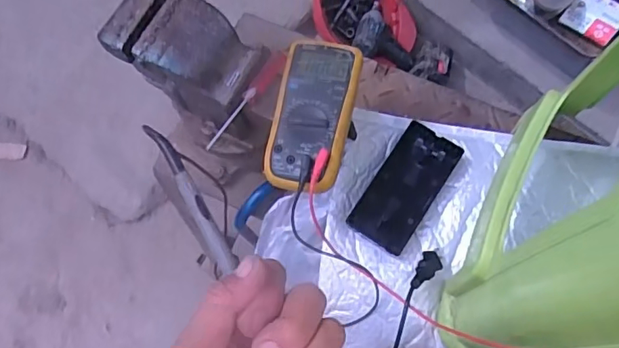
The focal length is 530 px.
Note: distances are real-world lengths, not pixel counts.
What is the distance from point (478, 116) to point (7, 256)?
1.304 metres

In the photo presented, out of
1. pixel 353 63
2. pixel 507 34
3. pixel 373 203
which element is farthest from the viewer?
pixel 507 34

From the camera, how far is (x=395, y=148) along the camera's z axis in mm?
686

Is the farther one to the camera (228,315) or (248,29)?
(248,29)

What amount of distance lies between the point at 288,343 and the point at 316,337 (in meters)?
0.015

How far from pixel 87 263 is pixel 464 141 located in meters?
1.098

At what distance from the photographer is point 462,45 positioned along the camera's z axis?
121.5cm

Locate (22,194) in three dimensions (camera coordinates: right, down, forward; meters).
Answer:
(-0.798, 0.057, 1.473)

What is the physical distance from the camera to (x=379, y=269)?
660 millimetres

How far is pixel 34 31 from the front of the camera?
1.490 meters

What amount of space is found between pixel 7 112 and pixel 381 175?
127.0cm

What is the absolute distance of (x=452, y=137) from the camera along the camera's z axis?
700 mm

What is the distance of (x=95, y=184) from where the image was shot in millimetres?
1447

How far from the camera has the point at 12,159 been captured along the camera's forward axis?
149.2 cm

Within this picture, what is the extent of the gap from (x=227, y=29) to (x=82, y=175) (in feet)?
3.318

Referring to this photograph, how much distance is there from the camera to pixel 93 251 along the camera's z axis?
141.0cm

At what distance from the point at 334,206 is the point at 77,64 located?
109.3 centimetres

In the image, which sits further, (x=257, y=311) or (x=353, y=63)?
(x=353, y=63)

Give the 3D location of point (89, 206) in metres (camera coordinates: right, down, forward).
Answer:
(-0.597, 0.087, 1.442)

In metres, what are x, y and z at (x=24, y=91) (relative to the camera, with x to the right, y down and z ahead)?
(-0.806, -0.235, 1.503)

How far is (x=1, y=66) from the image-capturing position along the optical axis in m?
1.518

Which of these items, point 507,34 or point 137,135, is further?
point 137,135

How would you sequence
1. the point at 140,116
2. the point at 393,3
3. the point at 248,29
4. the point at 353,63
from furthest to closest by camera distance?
1. the point at 140,116
2. the point at 393,3
3. the point at 248,29
4. the point at 353,63
